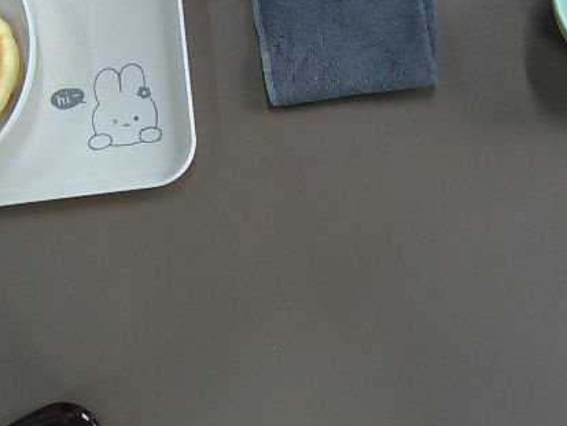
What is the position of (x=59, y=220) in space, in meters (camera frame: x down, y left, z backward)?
(0.006, 0.176, -0.506)

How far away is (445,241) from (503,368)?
0.10m

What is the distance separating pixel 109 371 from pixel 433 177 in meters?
0.29

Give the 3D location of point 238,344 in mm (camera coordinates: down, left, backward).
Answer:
(98, 34, -476)

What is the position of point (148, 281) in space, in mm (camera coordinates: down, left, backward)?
(52, 103, -491)

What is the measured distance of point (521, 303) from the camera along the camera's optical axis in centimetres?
43.8

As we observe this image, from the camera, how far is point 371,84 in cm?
45.0

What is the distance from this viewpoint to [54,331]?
50.4 cm

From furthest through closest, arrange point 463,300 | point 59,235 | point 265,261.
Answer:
1. point 59,235
2. point 265,261
3. point 463,300

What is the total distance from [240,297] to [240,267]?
23mm

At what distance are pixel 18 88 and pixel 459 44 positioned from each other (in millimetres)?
337

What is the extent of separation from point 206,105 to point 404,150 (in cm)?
15.4

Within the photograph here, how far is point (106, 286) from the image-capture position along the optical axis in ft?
1.63

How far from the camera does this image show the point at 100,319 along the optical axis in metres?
0.50

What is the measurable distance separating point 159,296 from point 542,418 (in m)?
0.29

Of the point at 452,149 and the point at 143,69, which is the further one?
the point at 143,69

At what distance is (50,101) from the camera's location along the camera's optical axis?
1.672 feet

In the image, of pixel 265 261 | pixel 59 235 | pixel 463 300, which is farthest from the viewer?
pixel 59 235

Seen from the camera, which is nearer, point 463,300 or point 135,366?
point 463,300

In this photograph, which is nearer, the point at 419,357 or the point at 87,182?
the point at 419,357

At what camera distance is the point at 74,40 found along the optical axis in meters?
0.51

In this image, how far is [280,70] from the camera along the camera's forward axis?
46.4 cm

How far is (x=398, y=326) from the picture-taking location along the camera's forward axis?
0.45 metres
